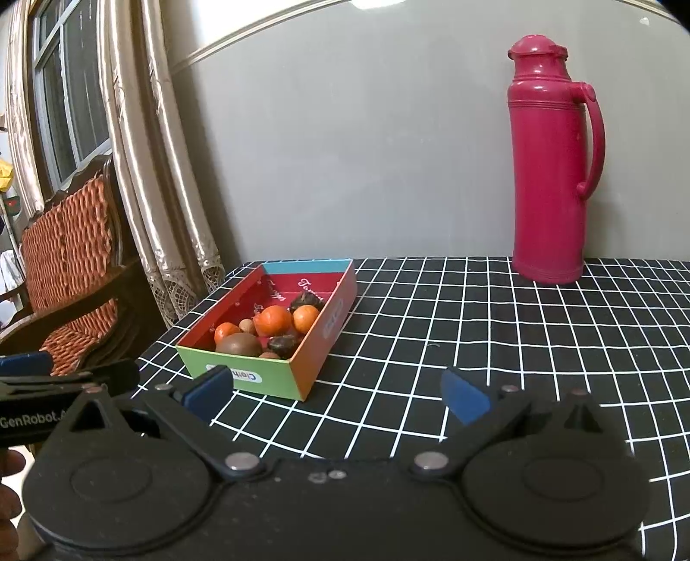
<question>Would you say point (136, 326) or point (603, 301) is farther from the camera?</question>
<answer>point (136, 326)</answer>
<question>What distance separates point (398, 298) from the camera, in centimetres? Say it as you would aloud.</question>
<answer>forty-nine centimetres</answer>
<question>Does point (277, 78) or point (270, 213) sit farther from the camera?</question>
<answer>point (270, 213)</answer>
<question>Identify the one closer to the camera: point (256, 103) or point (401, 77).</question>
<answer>point (401, 77)</answer>
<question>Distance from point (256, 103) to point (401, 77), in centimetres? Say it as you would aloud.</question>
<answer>thirty-two centimetres</answer>
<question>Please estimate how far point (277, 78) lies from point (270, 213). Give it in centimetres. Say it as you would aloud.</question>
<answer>thirty-two centimetres</answer>
